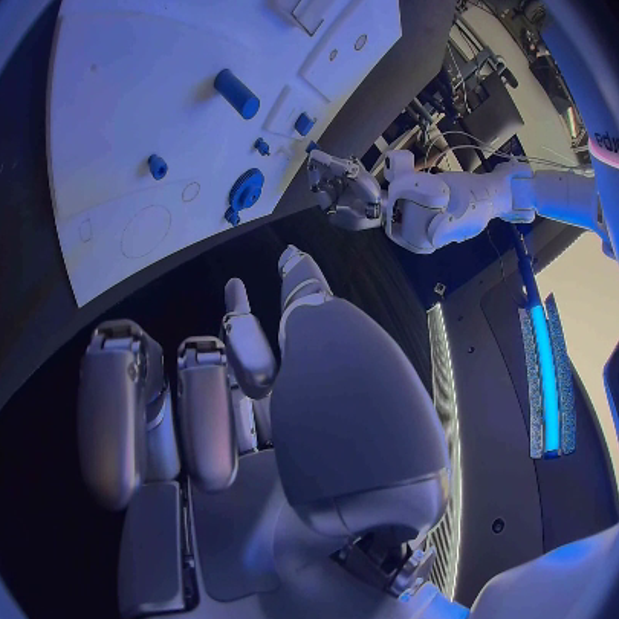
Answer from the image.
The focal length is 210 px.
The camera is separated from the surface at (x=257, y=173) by 0.26 m.
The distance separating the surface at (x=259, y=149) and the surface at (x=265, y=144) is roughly 0.01 m.
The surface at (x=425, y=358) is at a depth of 1.83 m.
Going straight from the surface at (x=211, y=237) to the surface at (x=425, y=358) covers 2.06 m.
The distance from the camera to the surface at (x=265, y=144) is 0.22 m.
